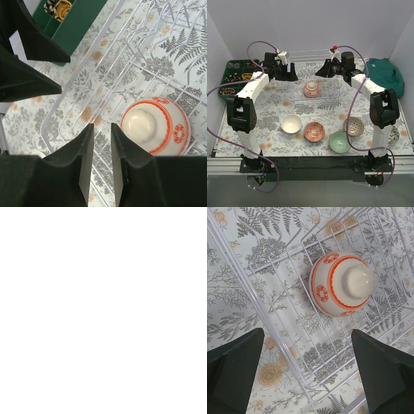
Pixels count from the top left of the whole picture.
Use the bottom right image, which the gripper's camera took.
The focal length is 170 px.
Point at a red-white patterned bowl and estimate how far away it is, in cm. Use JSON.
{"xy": [342, 285], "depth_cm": 24.1}
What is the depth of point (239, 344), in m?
0.103
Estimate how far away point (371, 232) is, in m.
0.347
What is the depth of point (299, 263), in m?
0.296
